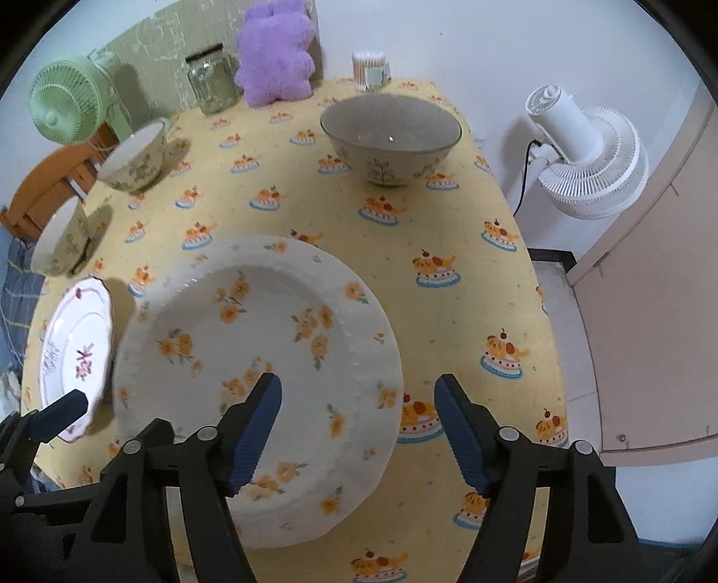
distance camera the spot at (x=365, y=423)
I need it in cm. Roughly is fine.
13 cm
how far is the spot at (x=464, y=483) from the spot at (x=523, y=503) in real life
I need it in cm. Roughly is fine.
13 cm
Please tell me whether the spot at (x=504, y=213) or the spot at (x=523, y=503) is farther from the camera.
the spot at (x=504, y=213)
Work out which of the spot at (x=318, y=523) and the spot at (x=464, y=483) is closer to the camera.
the spot at (x=318, y=523)
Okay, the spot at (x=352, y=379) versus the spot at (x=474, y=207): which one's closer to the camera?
the spot at (x=352, y=379)
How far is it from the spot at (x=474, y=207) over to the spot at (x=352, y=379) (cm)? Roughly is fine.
21 cm
